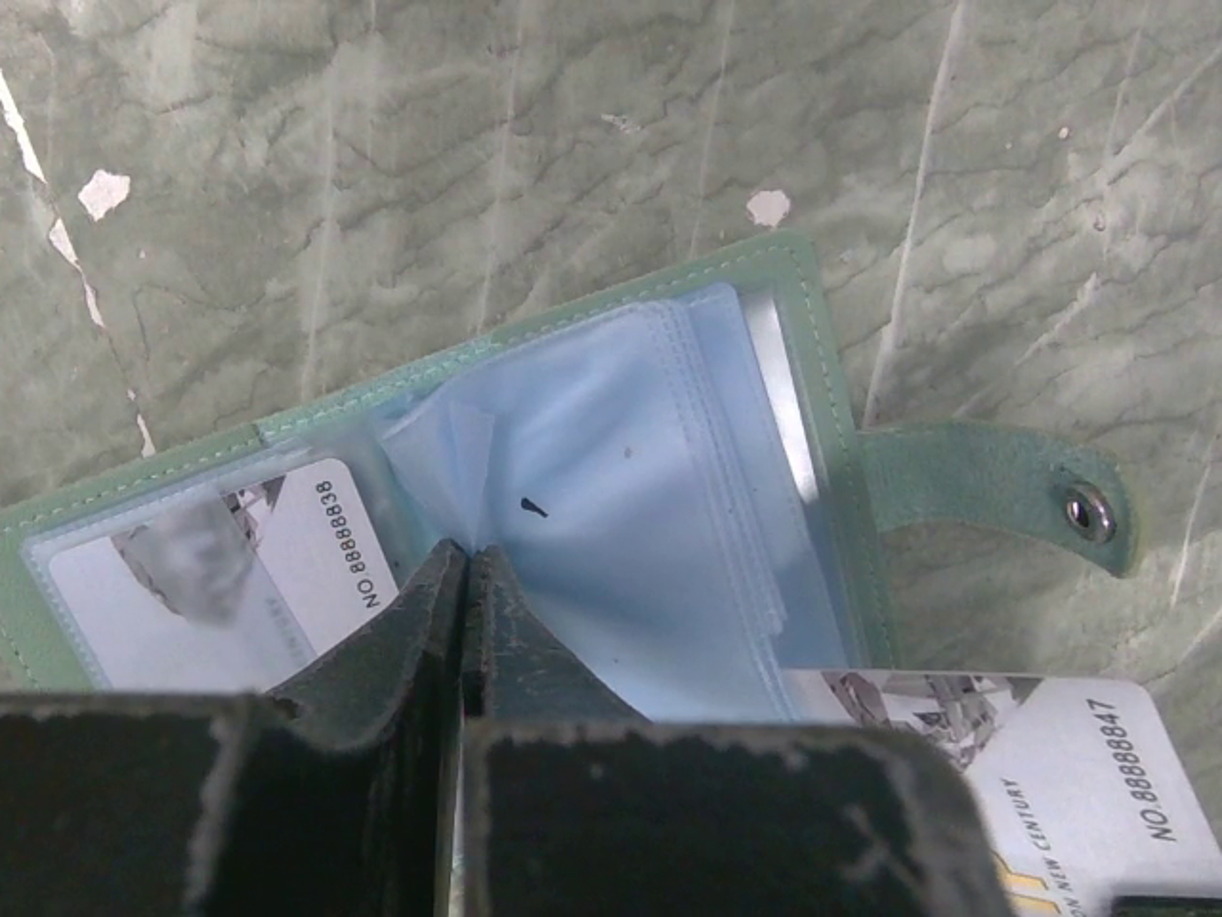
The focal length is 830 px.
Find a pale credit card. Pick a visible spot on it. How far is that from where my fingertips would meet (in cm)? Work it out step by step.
Where the fingertips would meet: pixel (471, 560), depth: about 14.9 cm
Pale credit card: pixel (212, 591), depth: about 14.7 cm
Ahead = object depth - fingertip depth = 14.7 - 14.9 = -0.2 cm
Right of the fingertips: about -4.6 cm
Down from the fingertips: about 0.5 cm
Distance = sqrt(ahead^2 + right^2 + down^2) = sqrt((-0.2)^2 + (-4.6)^2 + 0.5^2) = 4.6 cm
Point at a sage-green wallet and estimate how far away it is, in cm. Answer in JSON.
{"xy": [623, 440], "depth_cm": 14.4}
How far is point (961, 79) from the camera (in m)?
0.14
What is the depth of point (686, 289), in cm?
14.7
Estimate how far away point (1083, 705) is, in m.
0.10
